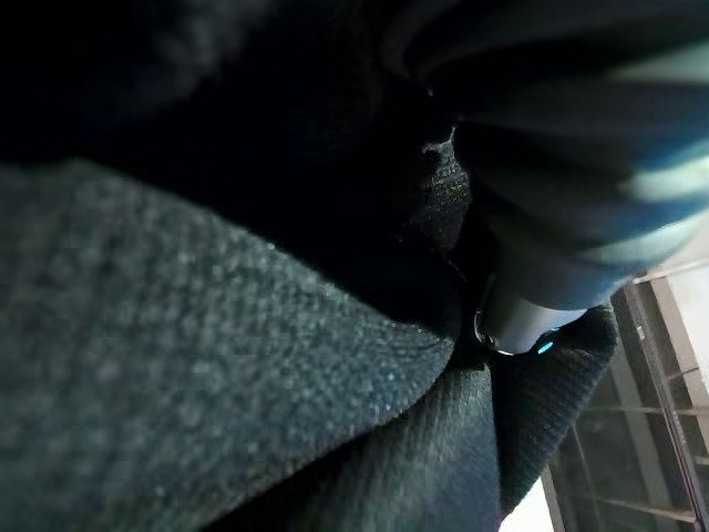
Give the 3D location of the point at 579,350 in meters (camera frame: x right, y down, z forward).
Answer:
(0.049, 0.014, 0.078)

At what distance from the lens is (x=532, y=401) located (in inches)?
3.29

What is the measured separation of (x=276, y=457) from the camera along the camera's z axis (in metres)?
0.05

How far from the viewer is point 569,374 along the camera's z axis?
80 mm

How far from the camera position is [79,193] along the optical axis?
3.7cm

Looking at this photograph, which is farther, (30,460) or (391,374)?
(391,374)

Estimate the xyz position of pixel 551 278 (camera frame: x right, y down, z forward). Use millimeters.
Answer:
(34, -1, 63)

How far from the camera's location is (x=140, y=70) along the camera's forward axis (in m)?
0.05

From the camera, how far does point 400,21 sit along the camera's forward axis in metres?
0.06

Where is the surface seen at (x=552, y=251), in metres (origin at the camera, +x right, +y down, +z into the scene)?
(0.033, -0.006, 0.060)

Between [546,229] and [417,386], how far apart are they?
0.04m

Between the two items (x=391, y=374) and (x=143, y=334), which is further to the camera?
(x=391, y=374)

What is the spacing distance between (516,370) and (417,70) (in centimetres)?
6.9

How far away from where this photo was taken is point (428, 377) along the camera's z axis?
0.07m

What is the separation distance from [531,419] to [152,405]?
0.08 metres

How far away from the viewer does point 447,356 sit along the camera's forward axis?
0.08m

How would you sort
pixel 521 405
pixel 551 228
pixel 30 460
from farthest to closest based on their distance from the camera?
1. pixel 521 405
2. pixel 551 228
3. pixel 30 460

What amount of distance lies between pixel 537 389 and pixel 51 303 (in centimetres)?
9.0

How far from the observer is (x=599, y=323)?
7.9 centimetres

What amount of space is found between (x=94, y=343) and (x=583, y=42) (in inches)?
2.61

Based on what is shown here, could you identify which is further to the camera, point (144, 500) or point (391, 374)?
point (391, 374)

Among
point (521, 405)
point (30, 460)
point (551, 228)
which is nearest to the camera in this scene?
point (30, 460)
